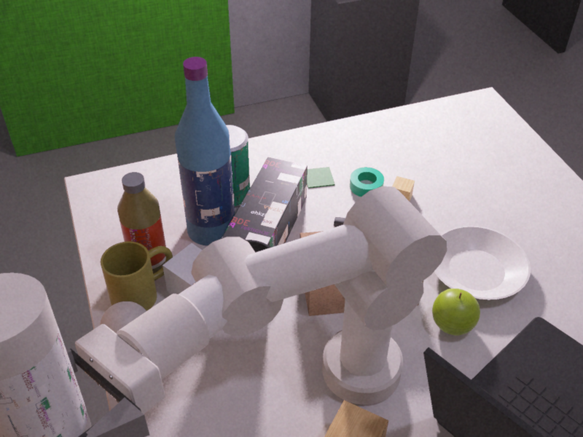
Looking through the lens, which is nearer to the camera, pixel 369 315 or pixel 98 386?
pixel 369 315

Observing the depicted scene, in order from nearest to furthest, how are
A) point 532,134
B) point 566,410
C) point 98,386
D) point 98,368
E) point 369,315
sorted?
1. point 98,368
2. point 369,315
3. point 566,410
4. point 532,134
5. point 98,386

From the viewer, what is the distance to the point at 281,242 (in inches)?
42.64

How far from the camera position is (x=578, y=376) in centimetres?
92.7

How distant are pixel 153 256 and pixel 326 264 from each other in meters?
0.32

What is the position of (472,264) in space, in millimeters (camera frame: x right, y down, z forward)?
(271, 69, 1074)

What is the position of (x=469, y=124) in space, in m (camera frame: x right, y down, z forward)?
(0.330, -0.175, 1.330)

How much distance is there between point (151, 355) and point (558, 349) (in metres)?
0.55

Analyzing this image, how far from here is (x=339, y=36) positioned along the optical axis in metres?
2.28

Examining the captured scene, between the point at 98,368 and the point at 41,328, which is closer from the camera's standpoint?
the point at 41,328

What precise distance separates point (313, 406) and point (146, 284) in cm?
28.0

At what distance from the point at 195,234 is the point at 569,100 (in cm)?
201.7

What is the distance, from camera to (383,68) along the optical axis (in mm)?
2424

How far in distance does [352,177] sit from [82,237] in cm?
44.3

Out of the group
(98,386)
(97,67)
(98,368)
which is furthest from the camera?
(97,67)

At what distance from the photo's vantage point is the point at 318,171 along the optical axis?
1.23m

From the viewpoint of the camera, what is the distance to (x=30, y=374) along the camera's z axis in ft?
1.94

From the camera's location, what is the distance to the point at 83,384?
1777mm

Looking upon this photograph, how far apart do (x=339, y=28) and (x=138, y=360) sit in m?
1.74

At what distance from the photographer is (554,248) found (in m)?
1.10

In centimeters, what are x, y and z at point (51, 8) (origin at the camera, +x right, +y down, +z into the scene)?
(-70.4, -61.6, 210.2)

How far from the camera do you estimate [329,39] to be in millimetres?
2335

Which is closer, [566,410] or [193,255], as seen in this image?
[566,410]
